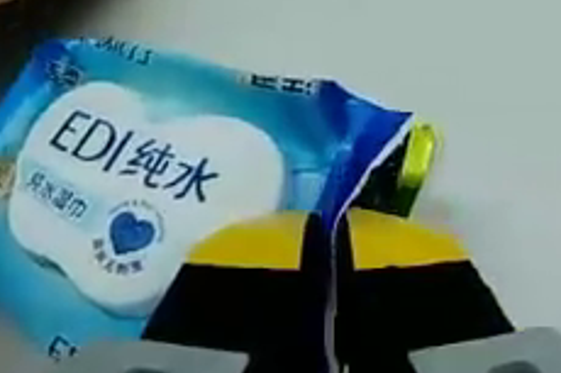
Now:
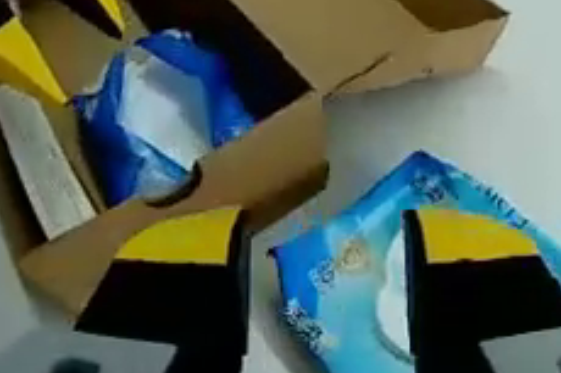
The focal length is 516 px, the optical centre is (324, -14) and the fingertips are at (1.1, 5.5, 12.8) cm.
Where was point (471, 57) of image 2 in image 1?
out of view
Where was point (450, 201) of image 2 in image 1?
[83, 76]
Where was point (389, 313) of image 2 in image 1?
[19, 217]
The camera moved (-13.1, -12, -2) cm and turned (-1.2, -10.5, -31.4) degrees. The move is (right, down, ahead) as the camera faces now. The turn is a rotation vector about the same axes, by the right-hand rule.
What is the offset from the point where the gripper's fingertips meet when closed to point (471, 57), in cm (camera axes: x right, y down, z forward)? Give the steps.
In image 1: out of view, so can't triangulate
Depth by eye ~ 31.0 cm
Right of the camera ~ 9.2 cm
Down from the camera ~ 4.4 cm
From the fingertips = (right, down, depth) - fingertips = (9.2, 4.4, 31.0) - (1.1, 5.5, 12.8) = (8.1, -1.1, 18.2) cm
Between the fingers? no
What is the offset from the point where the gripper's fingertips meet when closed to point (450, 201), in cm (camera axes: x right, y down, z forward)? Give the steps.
In image 1: (83, 76)
Lens distortion: too large to triangulate
Depth by eye ~ 23.2 cm
Right of the camera ~ 6.1 cm
Down from the camera ~ 10.6 cm
From the fingertips = (right, down, depth) - fingertips = (6.1, 10.6, 23.2) - (1.1, 5.5, 12.8) = (5.0, 5.1, 10.4) cm
Between the fingers? no
